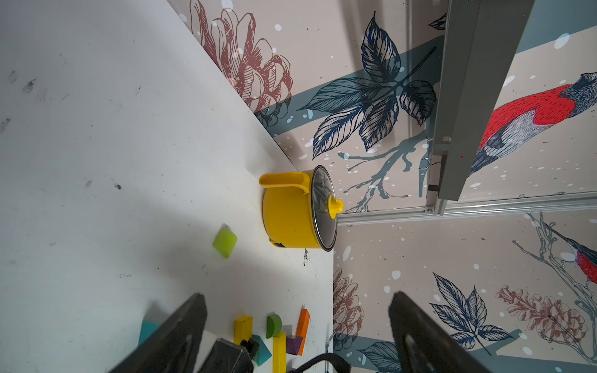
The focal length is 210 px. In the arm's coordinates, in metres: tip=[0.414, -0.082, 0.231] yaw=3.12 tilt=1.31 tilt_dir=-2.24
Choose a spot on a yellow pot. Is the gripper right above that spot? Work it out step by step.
Yellow pot: at (301, 205)
Going straight down, the gripper lands at: (64, 291)
Error right in the image ≈ 0.253 m
Error up in the image ≈ 0.131 m
Image right, in the arm's axes = (cos(yaw), sin(yaw)) = (cos(3.12), sin(3.12)) = (-1.000, 0.022)
Image up, in the arm's axes = (-sin(yaw), cos(yaw)) = (-0.022, -1.000)
Move = error right * image right + error up * image up = 0.253 * (-1.000, 0.022) + 0.131 * (-0.022, -1.000) = (-0.256, -0.125) m
Goal = tip + move = (0.414, -0.082) + (-0.256, -0.125) = (0.158, -0.207) m
Length of the move = sqrt((-0.256)^2 + (-0.125)^2) = 0.285 m
Lined up (within 0.02 m)? 0.285 >= 0.02, so no
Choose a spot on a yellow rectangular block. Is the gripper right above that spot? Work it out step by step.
Yellow rectangular block: at (243, 324)
Going straight down, the gripper lands at: (64, 291)
Error right in the image ≈ 0.227 m
Error up in the image ≈ -0.052 m
Image right, in the arm's axes = (cos(yaw), sin(yaw)) = (cos(3.12), sin(3.12)) = (-1.000, 0.022)
Image up, in the arm's axes = (-sin(yaw), cos(yaw)) = (-0.022, -1.000)
Move = error right * image right + error up * image up = 0.227 * (-1.000, 0.022) + (-0.052) * (-0.022, -1.000) = (-0.226, 0.057) m
Goal = tip + move = (0.414, -0.082) + (-0.226, 0.057) = (0.188, -0.025) m
Length of the move = sqrt((-0.226)^2 + 0.057^2) = 0.233 m
Lined up (within 0.02 m)? 0.233 >= 0.02, so no
